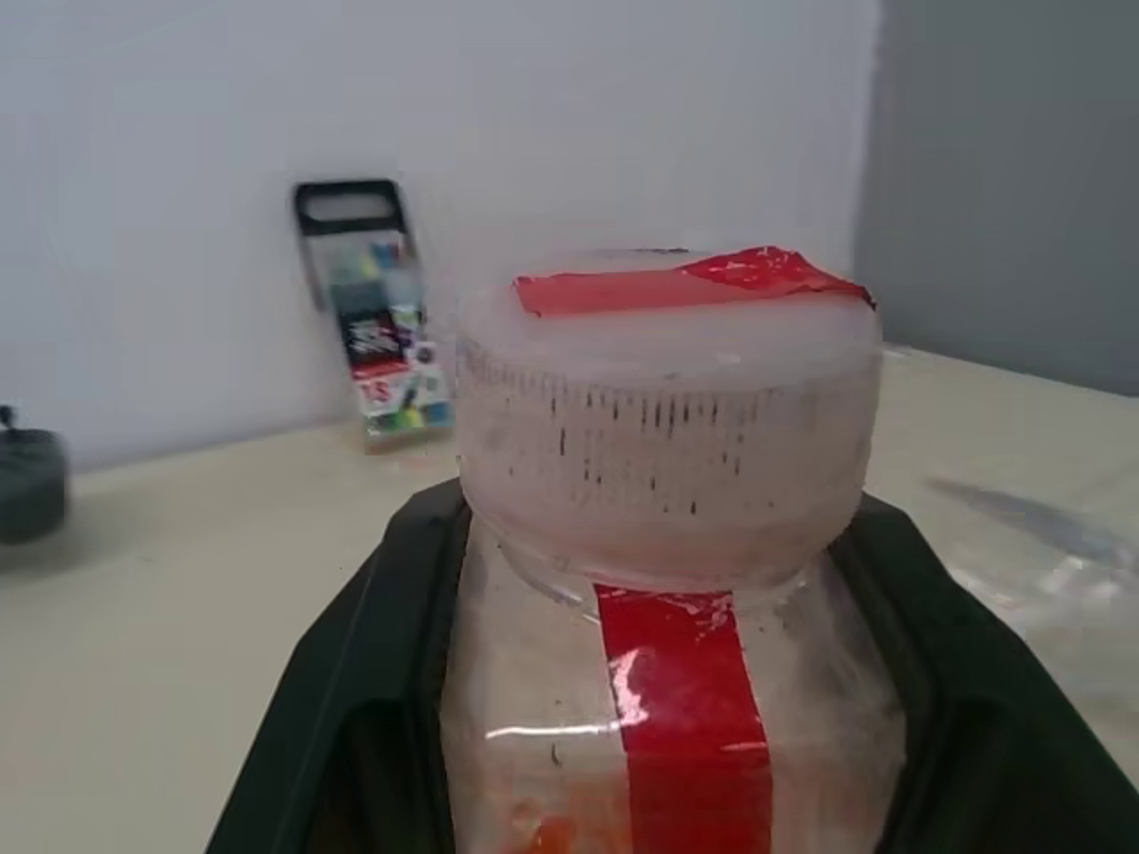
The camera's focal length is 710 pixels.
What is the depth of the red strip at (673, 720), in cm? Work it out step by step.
True span ≈ 1.2 cm
Edge pixels: (622, 728), (757, 708)
Span in the image = √((757 - 622)² + (728 - 708)²) = 136 px
Depth = focal length × true span / span in the image = 710 × 1.2 / 136 = 6.3 cm
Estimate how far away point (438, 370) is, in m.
0.507
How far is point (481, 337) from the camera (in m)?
0.064
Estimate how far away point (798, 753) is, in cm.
6.1
